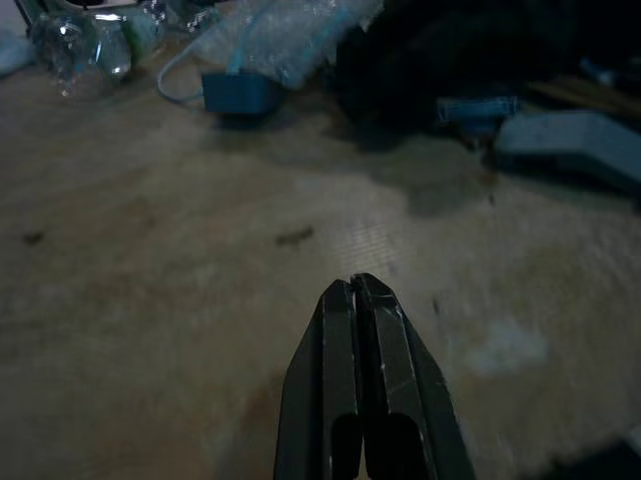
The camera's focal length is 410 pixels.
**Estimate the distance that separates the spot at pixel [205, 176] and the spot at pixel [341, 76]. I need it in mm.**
The direct distance between the spot at pixel [205, 176] and the spot at pixel [341, 76] works out to 112 millimetres.

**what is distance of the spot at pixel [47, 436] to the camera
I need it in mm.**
The distance from the camera to the spot at pixel [47, 436] is 139 millimetres.

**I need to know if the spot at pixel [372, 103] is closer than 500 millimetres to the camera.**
yes

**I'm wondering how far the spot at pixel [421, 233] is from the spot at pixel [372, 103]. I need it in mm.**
The spot at pixel [372, 103] and the spot at pixel [421, 233] sit about 102 millimetres from each other.

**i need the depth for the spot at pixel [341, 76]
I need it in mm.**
Measured from the camera, the spot at pixel [341, 76] is 277 millimetres away.

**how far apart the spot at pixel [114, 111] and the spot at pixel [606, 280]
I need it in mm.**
The actual distance between the spot at pixel [114, 111] and the spot at pixel [606, 280] is close to 379 millimetres.

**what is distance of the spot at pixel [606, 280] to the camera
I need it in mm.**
In camera coordinates, the spot at pixel [606, 280] has a depth of 171 millimetres.

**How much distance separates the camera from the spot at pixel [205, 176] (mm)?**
Measured from the camera, the spot at pixel [205, 176] is 262 millimetres away.

